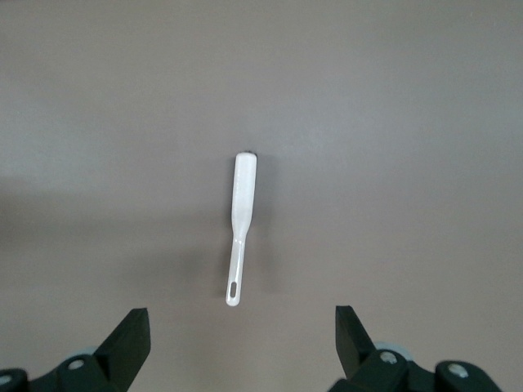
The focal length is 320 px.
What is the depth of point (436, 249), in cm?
63.1
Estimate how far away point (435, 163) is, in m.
0.612
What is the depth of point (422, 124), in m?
0.604
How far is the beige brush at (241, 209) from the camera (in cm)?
57.5
